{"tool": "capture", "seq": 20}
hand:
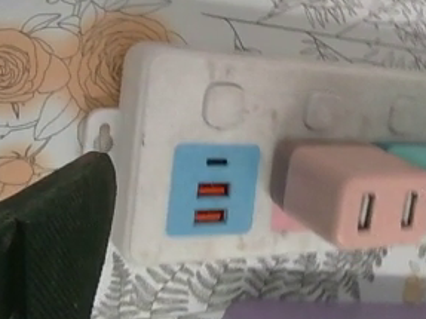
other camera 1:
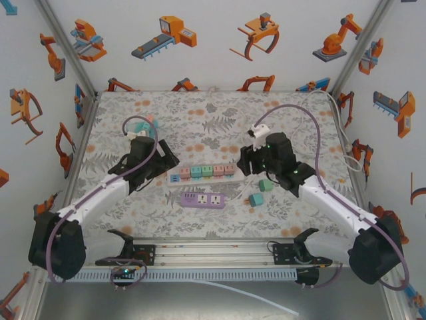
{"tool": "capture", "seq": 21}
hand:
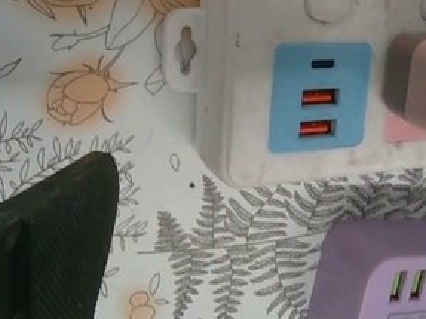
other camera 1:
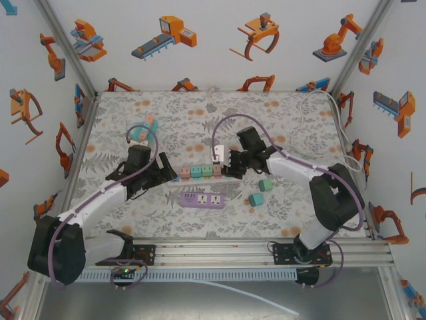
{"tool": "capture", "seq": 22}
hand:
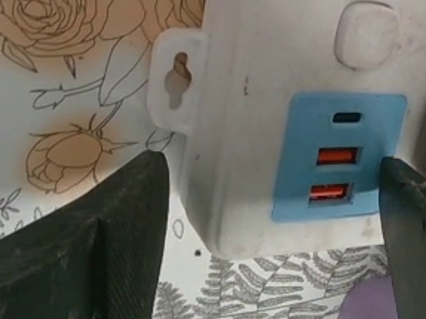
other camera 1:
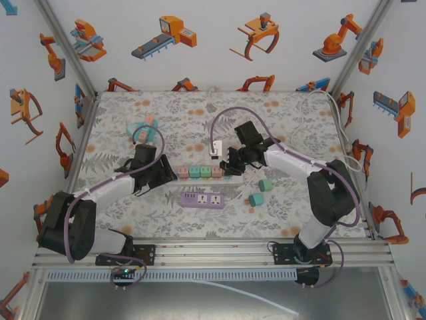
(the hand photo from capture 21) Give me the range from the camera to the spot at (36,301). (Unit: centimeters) Close to 10.6 cm.
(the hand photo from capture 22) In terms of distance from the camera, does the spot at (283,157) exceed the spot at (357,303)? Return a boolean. False
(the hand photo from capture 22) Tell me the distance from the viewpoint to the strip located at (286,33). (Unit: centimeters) Maybe 12.3 cm.
